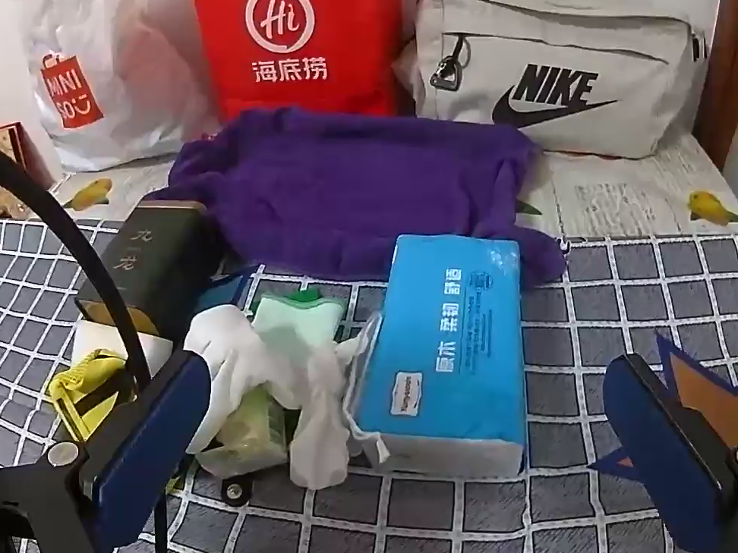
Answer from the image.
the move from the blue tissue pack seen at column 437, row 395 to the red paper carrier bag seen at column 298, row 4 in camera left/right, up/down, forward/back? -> Left: 5.3 inches / up: 12.9 inches / forward: 9.0 inches
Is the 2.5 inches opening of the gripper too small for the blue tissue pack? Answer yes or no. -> Yes
